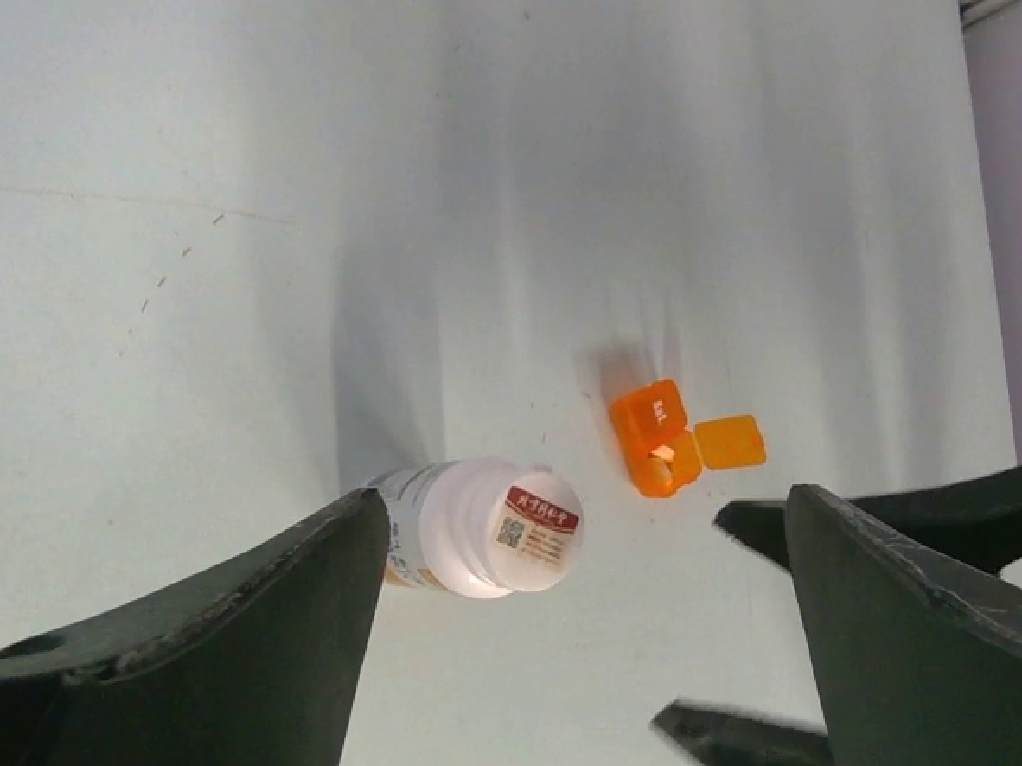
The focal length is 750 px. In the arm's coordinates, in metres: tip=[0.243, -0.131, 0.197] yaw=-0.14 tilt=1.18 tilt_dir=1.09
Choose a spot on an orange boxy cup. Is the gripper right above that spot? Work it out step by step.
Orange boxy cup: pixel (670, 452)
Going straight down, the gripper lands at: (289, 529)
Offset right in the image ≈ 0.194 m
Offset up in the image ≈ 0.043 m
Image right, in the arm's axes = (cos(yaw), sin(yaw)) = (cos(-0.14), sin(-0.14)) = (0.990, -0.140)
Image up, in the arm's axes = (-sin(yaw), cos(yaw)) = (0.140, 0.990)
Move = offset right × image right + offset up × image up = 0.194 × (0.990, -0.140) + 0.043 × (0.140, 0.990) = (0.198, 0.015) m
Goal = tip + move = (0.243, -0.131) + (0.198, 0.015) = (0.441, -0.116) m
Length of the move = √(0.198² + 0.015²) = 0.199 m
Lined up (within 0.02 m)? 0.199 ≥ 0.02, so no
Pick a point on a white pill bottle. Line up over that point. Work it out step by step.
White pill bottle: pixel (481, 512)
Going straight down, the gripper lands at: (289, 529)
Offset right in the image ≈ 0.029 m
Offset up in the image ≈ 0.003 m
Image right, in the arm's axes = (cos(yaw), sin(yaw)) = (cos(-0.14), sin(-0.14)) = (0.990, -0.140)
Image up, in the arm's axes = (-sin(yaw), cos(yaw)) = (0.140, 0.990)
Move = offset right × image right + offset up × image up = 0.029 × (0.990, -0.140) + 0.003 × (0.140, 0.990) = (0.029, -0.001) m
Goal = tip + move = (0.243, -0.131) + (0.029, -0.001) = (0.272, -0.132) m
Length of the move = √(0.029² + (-0.001)²) = 0.029 m
Lined up before moving (within 0.02 m)? 0.029 ≥ 0.02, so no
